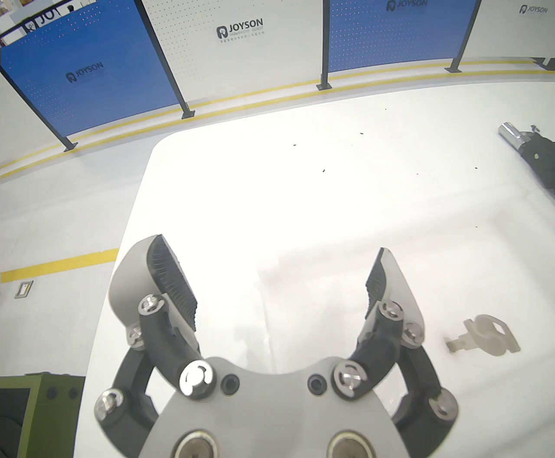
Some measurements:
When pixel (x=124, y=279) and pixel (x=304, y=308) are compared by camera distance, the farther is pixel (x=304, y=308).
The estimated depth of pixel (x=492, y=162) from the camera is 25 cm.
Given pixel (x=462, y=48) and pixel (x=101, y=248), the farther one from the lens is pixel (x=462, y=48).
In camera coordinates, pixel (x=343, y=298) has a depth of 17 cm.
